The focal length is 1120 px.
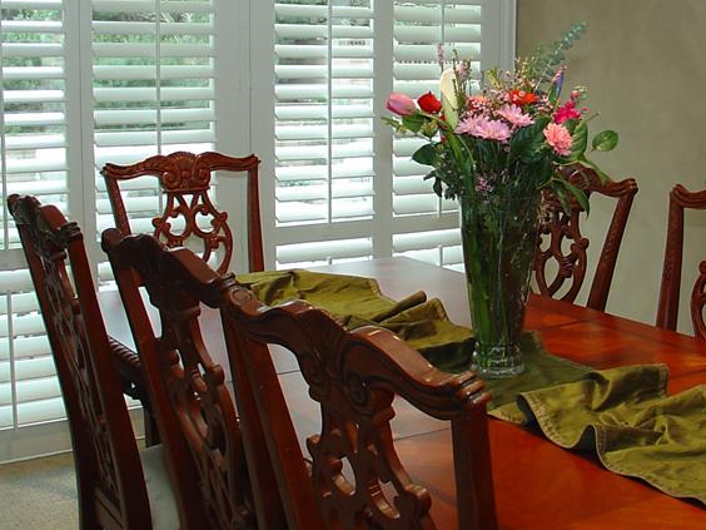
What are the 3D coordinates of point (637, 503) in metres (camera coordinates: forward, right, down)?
(1.69, 0.43, 0.36)

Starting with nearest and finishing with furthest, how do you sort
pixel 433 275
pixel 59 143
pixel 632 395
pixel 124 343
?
pixel 632 395
pixel 124 343
pixel 433 275
pixel 59 143

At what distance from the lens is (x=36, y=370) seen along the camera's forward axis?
13.5ft

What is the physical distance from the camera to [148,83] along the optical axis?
13.7 feet

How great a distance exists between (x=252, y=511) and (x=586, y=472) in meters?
0.59

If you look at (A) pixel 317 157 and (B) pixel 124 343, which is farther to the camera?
(A) pixel 317 157

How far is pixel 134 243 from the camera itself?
201 cm

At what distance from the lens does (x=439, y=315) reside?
264 centimetres

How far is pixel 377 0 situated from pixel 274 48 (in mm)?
498

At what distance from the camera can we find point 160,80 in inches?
165

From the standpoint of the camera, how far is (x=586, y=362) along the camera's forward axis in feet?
7.90

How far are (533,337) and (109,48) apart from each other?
221cm

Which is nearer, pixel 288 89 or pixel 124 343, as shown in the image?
pixel 124 343

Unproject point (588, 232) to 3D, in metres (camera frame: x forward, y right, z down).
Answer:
(4.79, 1.02, -0.14)

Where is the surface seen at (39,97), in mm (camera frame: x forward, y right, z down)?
(3982, -1064, -580)

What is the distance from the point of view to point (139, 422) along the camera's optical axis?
4.11 m

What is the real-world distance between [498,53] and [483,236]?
2855mm

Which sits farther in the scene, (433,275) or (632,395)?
(433,275)

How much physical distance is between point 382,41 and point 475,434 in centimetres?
350

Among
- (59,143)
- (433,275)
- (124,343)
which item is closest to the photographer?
(124,343)

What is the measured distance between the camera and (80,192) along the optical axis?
4.11 meters

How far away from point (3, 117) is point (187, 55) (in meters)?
0.69

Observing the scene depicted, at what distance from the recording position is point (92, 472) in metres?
2.84
